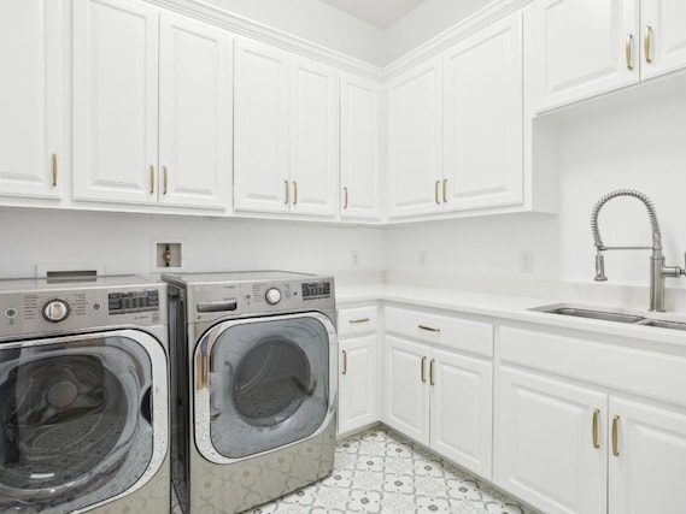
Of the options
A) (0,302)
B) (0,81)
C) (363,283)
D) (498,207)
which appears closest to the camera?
(0,302)

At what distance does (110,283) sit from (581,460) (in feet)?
6.14

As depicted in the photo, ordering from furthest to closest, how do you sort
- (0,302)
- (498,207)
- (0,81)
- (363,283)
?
(363,283) → (498,207) → (0,81) → (0,302)

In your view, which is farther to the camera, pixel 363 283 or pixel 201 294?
pixel 363 283

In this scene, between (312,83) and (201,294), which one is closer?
(201,294)

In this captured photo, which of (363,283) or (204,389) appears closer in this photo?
(204,389)

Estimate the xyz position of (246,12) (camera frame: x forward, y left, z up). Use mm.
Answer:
(2431, 602, 1527)

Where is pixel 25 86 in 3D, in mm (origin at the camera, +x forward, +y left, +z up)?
(1525, 1251, 675)

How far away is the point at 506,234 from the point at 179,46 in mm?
2013

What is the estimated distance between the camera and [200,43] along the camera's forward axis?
1933 millimetres

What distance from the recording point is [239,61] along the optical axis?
205 centimetres

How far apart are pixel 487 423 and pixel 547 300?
2.40 ft

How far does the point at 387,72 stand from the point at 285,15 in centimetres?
78

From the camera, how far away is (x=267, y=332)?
1713 mm

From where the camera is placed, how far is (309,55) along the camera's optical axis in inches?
90.9

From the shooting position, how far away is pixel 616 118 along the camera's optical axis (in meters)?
1.86

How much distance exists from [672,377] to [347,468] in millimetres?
1450

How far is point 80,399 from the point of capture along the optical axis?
134 centimetres

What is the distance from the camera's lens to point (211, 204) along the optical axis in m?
1.98

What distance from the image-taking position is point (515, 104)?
1.93 m

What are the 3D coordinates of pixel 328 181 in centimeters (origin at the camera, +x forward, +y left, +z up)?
(241, 9, 47)

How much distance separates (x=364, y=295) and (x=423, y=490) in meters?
1.00

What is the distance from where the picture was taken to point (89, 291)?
4.42 ft
